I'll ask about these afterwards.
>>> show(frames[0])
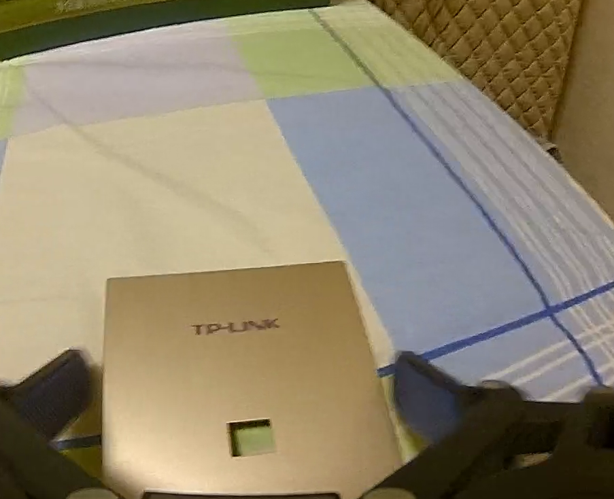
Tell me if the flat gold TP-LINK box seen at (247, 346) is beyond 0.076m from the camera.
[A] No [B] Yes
[B] Yes
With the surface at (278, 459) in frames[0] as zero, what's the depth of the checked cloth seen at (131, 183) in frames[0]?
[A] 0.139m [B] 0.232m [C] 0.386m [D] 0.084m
[D] 0.084m
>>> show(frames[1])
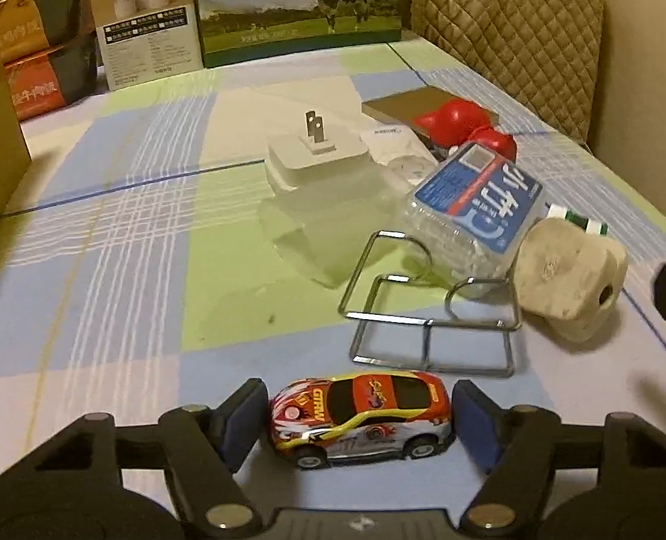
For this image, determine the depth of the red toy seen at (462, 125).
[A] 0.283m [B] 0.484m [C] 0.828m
[A] 0.283m
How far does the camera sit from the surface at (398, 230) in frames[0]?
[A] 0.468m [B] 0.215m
[B] 0.215m
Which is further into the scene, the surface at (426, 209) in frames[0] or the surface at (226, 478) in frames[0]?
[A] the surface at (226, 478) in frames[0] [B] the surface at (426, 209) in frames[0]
[B] the surface at (426, 209) in frames[0]
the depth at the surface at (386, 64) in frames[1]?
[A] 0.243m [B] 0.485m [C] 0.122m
[B] 0.485m
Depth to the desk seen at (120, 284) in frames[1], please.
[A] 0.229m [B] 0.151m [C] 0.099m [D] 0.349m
[A] 0.229m
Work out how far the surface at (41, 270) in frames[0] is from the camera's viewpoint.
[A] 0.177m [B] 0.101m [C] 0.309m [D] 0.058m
[A] 0.177m
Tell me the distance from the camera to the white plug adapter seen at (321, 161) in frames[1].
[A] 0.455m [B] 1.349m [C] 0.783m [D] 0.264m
[D] 0.264m
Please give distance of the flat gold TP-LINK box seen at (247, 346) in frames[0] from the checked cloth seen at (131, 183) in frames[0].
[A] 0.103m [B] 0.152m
[A] 0.103m
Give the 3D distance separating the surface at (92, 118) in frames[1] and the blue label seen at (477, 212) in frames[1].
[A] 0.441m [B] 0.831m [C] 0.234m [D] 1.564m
[A] 0.441m
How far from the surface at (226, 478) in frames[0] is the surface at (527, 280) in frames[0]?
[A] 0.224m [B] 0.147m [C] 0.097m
[B] 0.147m
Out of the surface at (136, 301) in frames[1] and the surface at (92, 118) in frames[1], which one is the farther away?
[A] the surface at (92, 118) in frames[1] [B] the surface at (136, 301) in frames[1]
[A] the surface at (92, 118) in frames[1]
